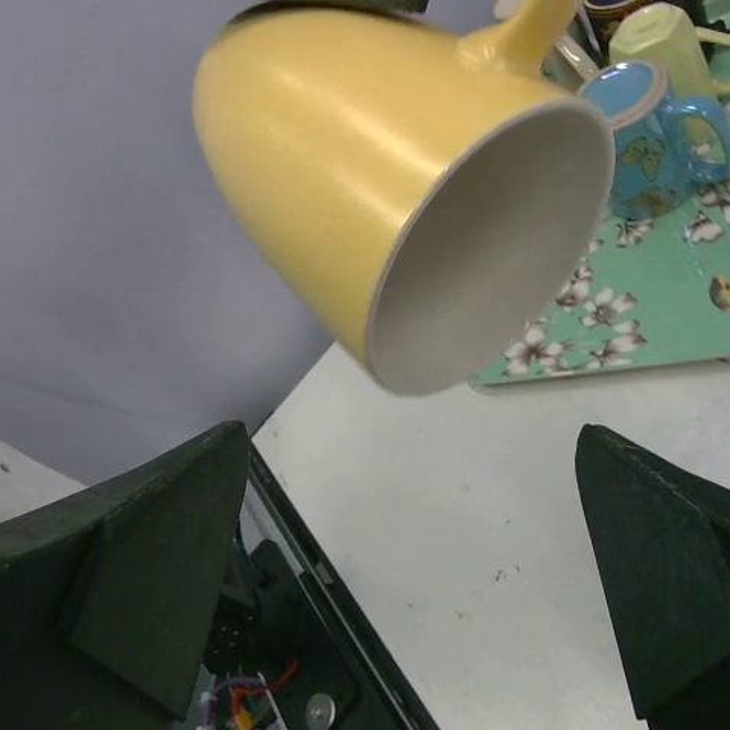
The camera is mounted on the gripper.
From the hand's current position, the handle near (695, 107) is to the right.
The approach depth from the fingertips to the tray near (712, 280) is about 28.4cm.
The remaining forward travel before the fingers are even with the handle near (695, 107) is 36.8cm.
To line the gripper up with the tray, it needs to move 23.8cm right.
